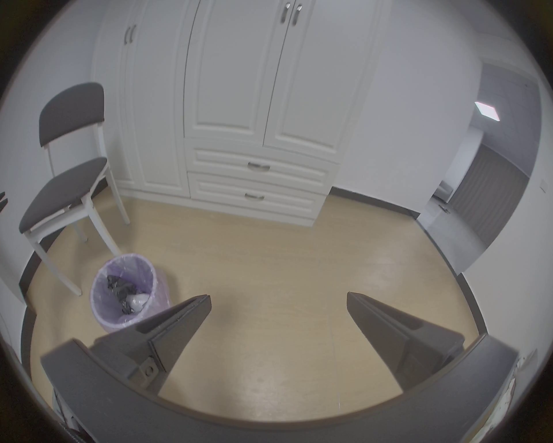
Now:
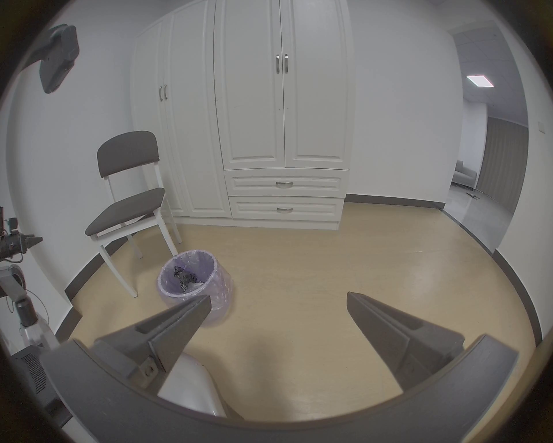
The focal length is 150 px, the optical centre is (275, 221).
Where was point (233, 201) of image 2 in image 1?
[193, 178]
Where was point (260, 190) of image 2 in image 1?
[227, 169]
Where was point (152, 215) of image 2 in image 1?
[80, 203]
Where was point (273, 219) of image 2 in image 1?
[240, 206]
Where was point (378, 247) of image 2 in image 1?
[352, 254]
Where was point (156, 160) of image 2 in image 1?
[101, 120]
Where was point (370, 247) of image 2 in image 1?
[344, 252]
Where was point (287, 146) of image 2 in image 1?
[271, 119]
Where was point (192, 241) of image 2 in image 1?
[141, 223]
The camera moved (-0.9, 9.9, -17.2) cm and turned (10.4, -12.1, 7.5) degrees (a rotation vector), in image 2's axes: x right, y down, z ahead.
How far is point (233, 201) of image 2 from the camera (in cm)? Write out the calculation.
Same point in image 1: (193, 178)
Lens distortion: too large to triangulate
Depth: about 104.3 cm
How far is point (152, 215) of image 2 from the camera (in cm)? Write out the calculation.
Same point in image 1: (80, 203)
Lens distortion: too large to triangulate
Depth: about 52.8 cm
